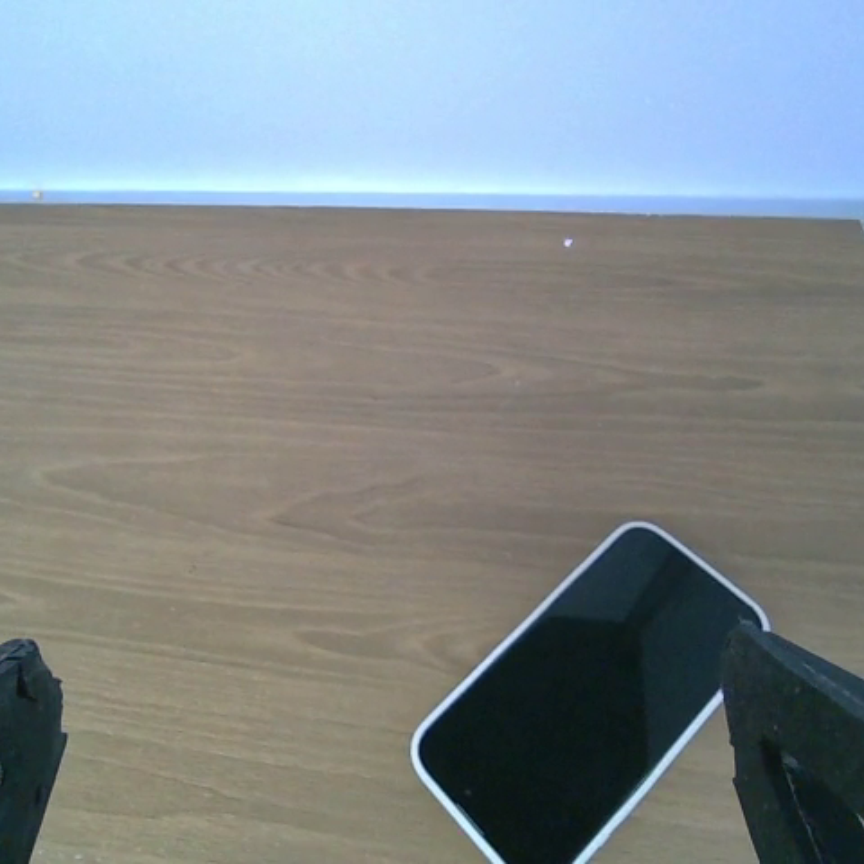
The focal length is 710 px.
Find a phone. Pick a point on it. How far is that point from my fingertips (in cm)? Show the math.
Where the fingertips would meet: pixel (391, 677), depth ≈ 9.6 cm
Phone: pixel (548, 746), depth ≈ 27.5 cm
Ahead = object depth - fingertip depth = 27.5 - 9.6 = 17.9 cm
Right of the fingertips ≈ 6.2 cm
Down from the fingertips ≈ 8.9 cm
Distance = √(ahead² + right² + down²) = √(17.9² + 6.2² + 8.9²) = 20.9 cm
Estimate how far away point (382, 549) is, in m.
0.340
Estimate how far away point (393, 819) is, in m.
0.275
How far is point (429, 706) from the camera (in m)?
0.297
